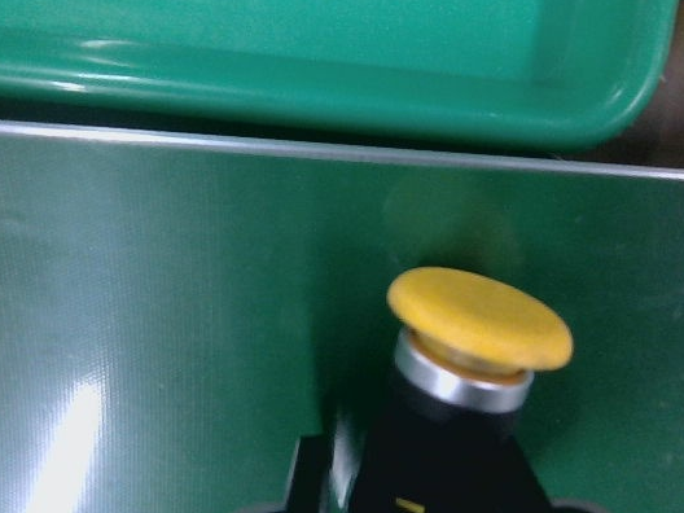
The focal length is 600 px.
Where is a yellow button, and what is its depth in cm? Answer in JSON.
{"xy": [470, 321], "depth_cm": 12.0}
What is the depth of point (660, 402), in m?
0.15
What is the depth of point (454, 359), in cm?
12.4
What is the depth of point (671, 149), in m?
0.21
